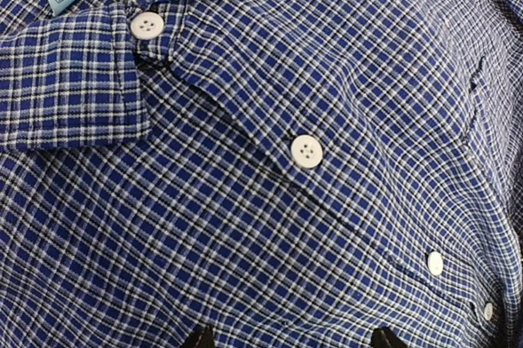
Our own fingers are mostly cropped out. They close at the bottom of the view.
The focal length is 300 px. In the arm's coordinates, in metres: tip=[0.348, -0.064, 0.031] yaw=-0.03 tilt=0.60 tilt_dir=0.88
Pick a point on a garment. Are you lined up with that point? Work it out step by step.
Garment: at (166, 210)
Where the gripper would land if lowered straight down: (286, 336)
Error right in the image: about -0.038 m
Error up in the image: about 0.046 m
Image right, in the arm's axes = (cos(yaw), sin(yaw)) = (cos(-0.03), sin(-0.03)) = (1.000, -0.030)
Image up, in the arm's axes = (-sin(yaw), cos(yaw)) = (0.030, 1.000)
Move = error right * image right + error up * image up = -0.038 * (1.000, -0.030) + 0.046 * (0.030, 1.000) = (-0.037, 0.047) m
Goal = tip + move = (0.348, -0.064) + (-0.037, 0.047) = (0.311, -0.017) m
Length of the move = sqrt((-0.037)^2 + 0.047^2) = 0.060 m
Lined up (within 0.02 m)? 0.060 >= 0.02, so no
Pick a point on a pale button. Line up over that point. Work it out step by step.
Pale button: at (146, 26)
Where the gripper would land if lowered straight down: (286, 336)
Error right in the image: about -0.049 m
Error up in the image: about 0.107 m
Image right, in the arm's axes = (cos(yaw), sin(yaw)) = (cos(-0.03), sin(-0.03)) = (1.000, -0.030)
Image up, in the arm's axes = (-sin(yaw), cos(yaw)) = (0.030, 1.000)
Move = error right * image right + error up * image up = -0.049 * (1.000, -0.030) + 0.107 * (0.030, 1.000) = (-0.046, 0.108) m
Goal = tip + move = (0.348, -0.064) + (-0.046, 0.108) = (0.302, 0.044) m
Length of the move = sqrt((-0.046)^2 + 0.108^2) = 0.117 m
Lined up already (within 0.02 m)? 0.117 >= 0.02, so no
